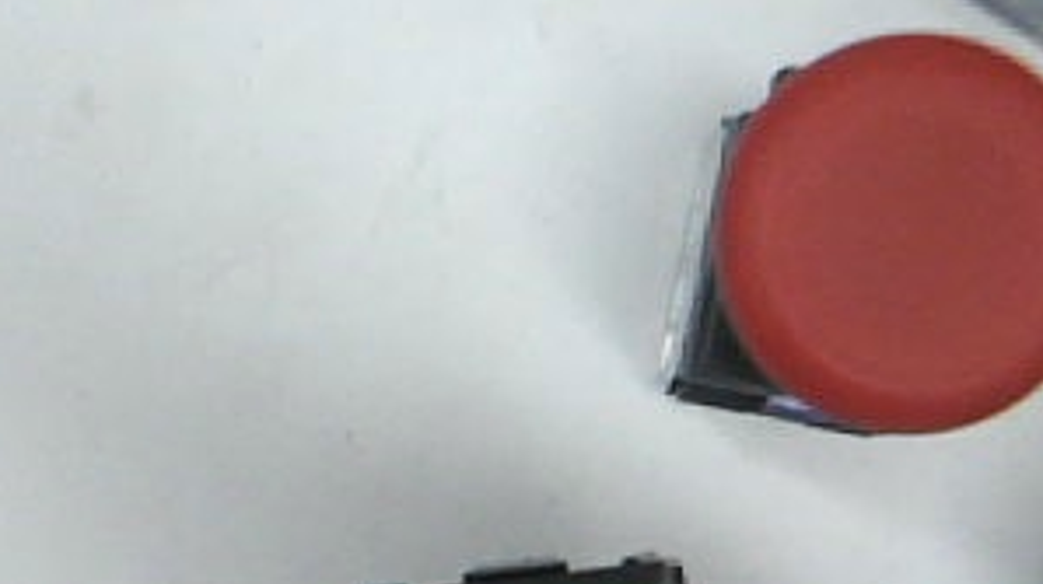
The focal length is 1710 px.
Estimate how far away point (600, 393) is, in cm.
23.6
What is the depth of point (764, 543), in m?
0.24
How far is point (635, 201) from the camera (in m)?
0.24
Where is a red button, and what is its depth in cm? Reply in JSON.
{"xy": [915, 232], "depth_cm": 16.1}
